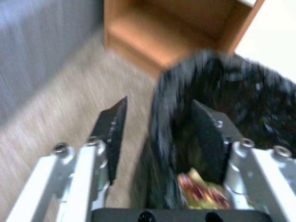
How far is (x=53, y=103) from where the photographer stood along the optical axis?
0.41 meters

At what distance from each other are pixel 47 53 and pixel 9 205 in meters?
0.27

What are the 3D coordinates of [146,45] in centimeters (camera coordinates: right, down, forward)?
(-0.3, -17.4, 52.2)

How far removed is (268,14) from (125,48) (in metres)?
0.53

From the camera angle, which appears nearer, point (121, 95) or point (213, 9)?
point (121, 95)

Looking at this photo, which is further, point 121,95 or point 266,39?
point 266,39

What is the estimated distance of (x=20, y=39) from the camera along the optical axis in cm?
31.3

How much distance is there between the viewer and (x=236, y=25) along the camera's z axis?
0.40 m

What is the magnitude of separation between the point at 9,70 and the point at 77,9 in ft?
0.74

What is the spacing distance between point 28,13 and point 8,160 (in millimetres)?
240

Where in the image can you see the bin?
(222,101)

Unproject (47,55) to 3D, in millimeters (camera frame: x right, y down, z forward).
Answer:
(-263, -112, 392)

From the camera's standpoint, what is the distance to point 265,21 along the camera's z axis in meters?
0.56

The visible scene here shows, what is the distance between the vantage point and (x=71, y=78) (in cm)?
45.9

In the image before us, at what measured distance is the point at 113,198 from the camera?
1.080 ft

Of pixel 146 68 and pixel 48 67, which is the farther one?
pixel 146 68

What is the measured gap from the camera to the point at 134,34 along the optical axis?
538 mm

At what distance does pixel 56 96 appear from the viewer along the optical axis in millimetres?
418
